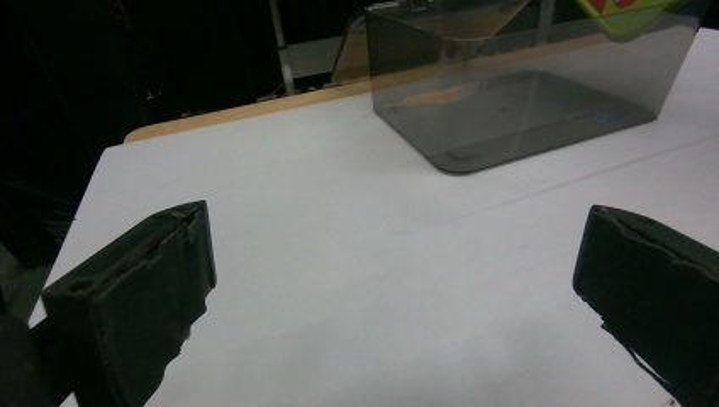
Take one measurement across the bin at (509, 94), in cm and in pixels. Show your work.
Real size ~ 25.2 cm
Opposite edges: (373, 87), (670, 87)
Size in the image = 670 - 373 = 297 px
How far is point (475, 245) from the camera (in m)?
0.22
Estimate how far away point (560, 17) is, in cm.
40.1
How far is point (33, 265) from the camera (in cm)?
113.7
